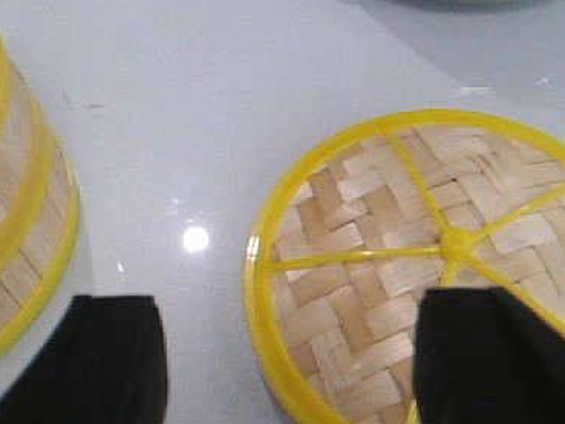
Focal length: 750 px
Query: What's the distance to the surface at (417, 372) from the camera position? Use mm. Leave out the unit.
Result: 111
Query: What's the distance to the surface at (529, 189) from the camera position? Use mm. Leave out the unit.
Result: 412
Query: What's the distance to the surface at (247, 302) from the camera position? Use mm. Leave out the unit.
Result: 402
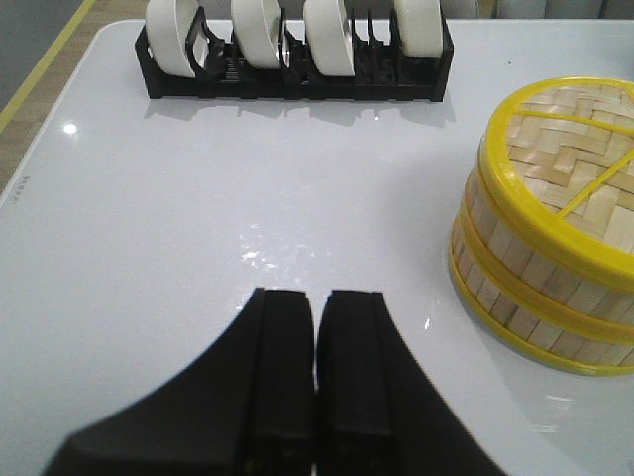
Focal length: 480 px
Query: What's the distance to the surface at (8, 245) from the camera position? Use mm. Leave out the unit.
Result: 503
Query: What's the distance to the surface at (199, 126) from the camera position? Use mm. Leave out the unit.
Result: 633
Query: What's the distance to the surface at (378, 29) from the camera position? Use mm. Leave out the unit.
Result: 794
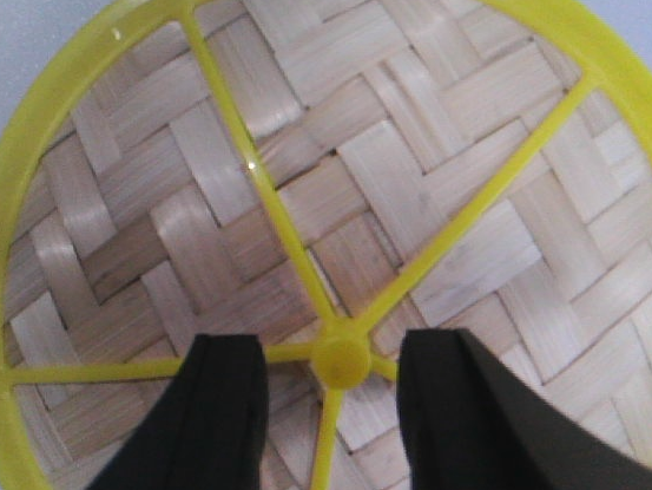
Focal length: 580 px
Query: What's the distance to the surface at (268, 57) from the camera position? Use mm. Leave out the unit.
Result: 150
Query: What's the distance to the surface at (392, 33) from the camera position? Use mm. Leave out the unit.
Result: 151
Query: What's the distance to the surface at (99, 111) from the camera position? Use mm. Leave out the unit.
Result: 155
